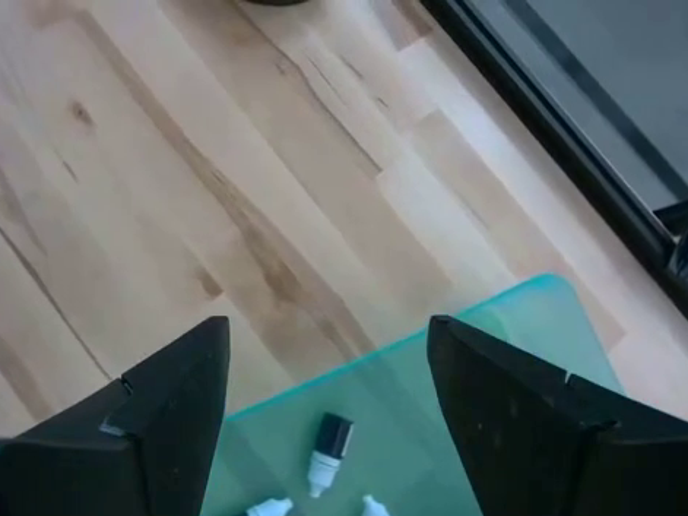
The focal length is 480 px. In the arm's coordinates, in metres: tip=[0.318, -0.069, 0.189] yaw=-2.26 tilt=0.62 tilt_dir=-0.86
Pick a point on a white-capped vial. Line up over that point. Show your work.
White-capped vial: at (333, 436)
Where the gripper would land: (270, 368)
Gap right in the image ~ 0.039 m
Gap up in the image ~ -0.041 m
Image right, in the arm's axes = (cos(yaw), sin(yaw)) = (cos(-2.26), sin(-2.26)) = (-0.636, -0.772)
Image up, in the arm's axes = (-sin(yaw), cos(yaw)) = (0.772, -0.636)
Move = gap right * image right + gap up * image up = 0.039 * (-0.636, -0.772) + (-0.041) * (0.772, -0.636) = (-0.056, -0.004) m
New position = tip + move = (0.318, -0.069) + (-0.056, -0.004) = (0.262, -0.073) m
Length of the move = sqrt((-0.056)**2 + (-0.004)**2) = 0.056 m
Lined up before the move (within 0.02 m)? 0.056 >= 0.02, so no
